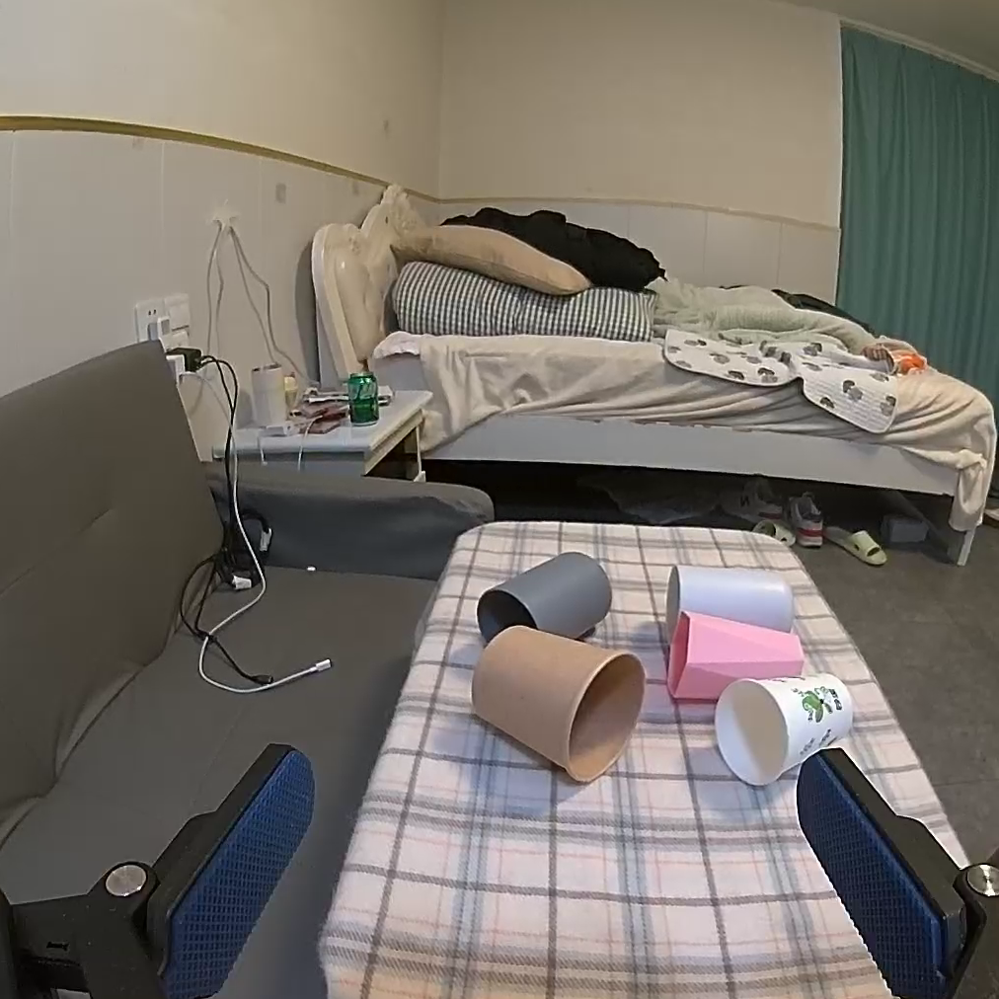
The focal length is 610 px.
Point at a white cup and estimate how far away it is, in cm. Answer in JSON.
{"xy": [781, 723], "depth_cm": 35.1}
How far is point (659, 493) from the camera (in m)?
2.125
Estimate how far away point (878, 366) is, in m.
1.633
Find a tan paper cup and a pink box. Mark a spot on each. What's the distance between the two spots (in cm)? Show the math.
Tan paper cup: pixel (562, 696), depth ~ 35.5 cm
Pink box: pixel (710, 652), depth ~ 43.1 cm
Difference in the image plane ~ 11.1 cm
Depth difference = 43.1 - 35.5 = 7.6 cm
Straight-line distance = sqrt(difference in the image plane**2 + depth difference**2) = sqrt(11.1**2 + 7.6**2) = 13.5 cm
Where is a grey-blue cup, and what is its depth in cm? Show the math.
Position in the image: (562, 597)
Opposite edges: (480, 598), (611, 594)
Apparent size = sqrt((611 - 480)**2 + (598 - 594)**2) = 131 px
True size ~ 11.4 cm
Depth = focal length * true size / apparent size = 610 * 11.4 / 131 = 53.1 cm
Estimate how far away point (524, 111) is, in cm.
244.9
